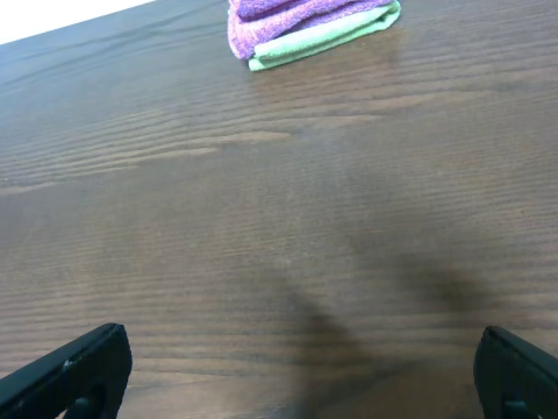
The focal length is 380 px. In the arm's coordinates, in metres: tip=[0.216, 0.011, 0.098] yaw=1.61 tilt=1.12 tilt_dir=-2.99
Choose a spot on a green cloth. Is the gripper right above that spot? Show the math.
Green cloth: at (314, 40)
Spot straight below the gripper: (346, 414)
Offset right in the image ~ -0.006 m
Offset up in the image ~ 0.302 m
Image right, in the arm's axes = (cos(yaw), sin(yaw)) = (cos(1.61), sin(1.61)) = (-0.039, 0.999)
Image up, in the arm's axes = (-sin(yaw), cos(yaw)) = (-0.999, -0.039)
Move = offset right * image right + offset up * image up = -0.006 * (-0.039, 0.999) + 0.302 * (-0.999, -0.039) = (-0.301, -0.018) m
Goal = tip + move = (0.216, 0.011) + (-0.301, -0.018) = (-0.085, -0.007) m
Distance to move = sqrt((-0.301)**2 + (-0.018)**2) = 0.302 m
Lined up (within 0.02 m)? 0.302 >= 0.02, so no
